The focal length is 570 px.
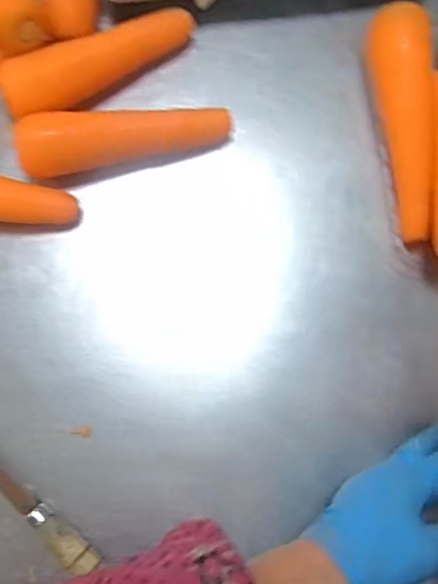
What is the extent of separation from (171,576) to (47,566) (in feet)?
0.507

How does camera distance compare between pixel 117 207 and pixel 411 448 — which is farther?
pixel 117 207

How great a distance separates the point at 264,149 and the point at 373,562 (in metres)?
0.338

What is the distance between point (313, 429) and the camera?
1.506 feet

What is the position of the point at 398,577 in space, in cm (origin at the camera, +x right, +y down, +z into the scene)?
(10.3, 16.5, 32.2)

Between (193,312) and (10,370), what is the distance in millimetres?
156

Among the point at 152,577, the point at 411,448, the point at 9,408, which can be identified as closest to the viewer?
the point at 152,577

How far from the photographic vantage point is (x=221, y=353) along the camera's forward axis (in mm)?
472

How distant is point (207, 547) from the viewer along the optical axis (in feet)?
1.075

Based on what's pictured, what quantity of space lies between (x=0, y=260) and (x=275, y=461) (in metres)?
0.276

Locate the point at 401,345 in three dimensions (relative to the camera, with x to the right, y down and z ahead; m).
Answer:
(0.148, 0.045, 0.466)

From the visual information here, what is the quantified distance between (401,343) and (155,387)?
0.204m

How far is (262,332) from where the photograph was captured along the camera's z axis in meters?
0.478

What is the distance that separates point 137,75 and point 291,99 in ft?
0.442

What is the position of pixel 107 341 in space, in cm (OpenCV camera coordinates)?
(-9.3, 4.2, 46.5)

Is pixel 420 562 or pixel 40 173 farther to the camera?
pixel 40 173

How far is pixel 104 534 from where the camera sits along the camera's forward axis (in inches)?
17.09

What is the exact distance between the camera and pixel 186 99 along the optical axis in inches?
19.91

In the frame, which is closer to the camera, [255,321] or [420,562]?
[420,562]

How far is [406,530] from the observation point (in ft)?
1.117

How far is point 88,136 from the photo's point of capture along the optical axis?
1.498 feet

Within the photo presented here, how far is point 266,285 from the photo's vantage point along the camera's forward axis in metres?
0.486

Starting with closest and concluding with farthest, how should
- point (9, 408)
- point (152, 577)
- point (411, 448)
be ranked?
point (152, 577) → point (411, 448) → point (9, 408)
